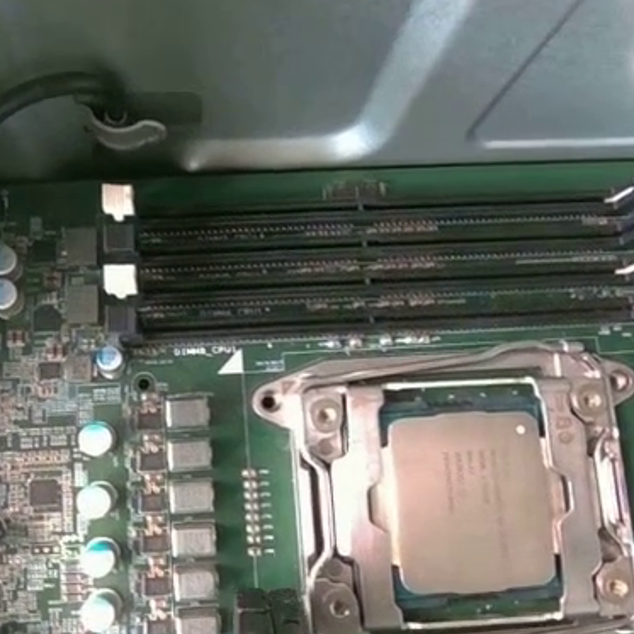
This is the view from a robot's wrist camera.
If we cropped this photo down to only its left half, would the dull silver square cpu still be in it?
Options: no | yes
no
Was the camera aimed too far right to have the dull silver square cpu centred?
Options: no | yes
no
